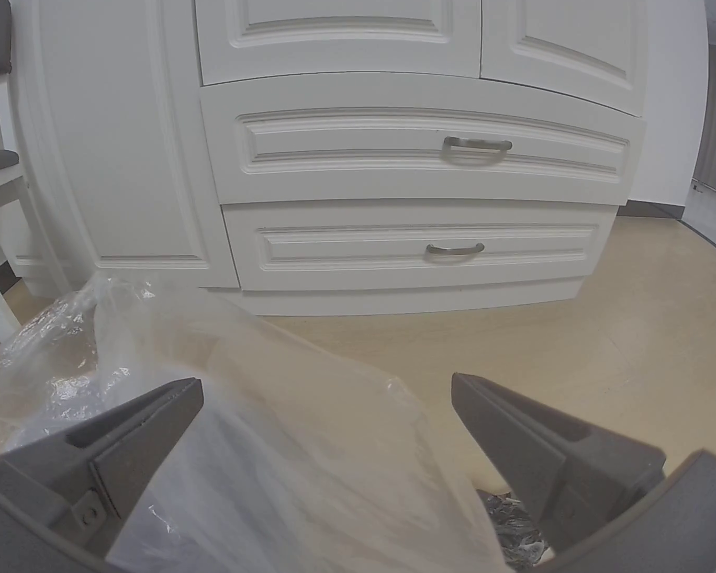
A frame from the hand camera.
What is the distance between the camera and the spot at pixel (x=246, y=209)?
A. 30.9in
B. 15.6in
B
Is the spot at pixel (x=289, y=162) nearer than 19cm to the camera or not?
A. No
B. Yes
A
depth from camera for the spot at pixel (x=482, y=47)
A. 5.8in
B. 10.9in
B
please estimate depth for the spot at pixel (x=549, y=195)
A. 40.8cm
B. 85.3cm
A
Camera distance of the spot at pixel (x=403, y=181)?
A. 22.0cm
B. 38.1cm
B
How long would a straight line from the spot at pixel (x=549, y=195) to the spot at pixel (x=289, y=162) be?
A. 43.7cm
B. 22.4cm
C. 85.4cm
A
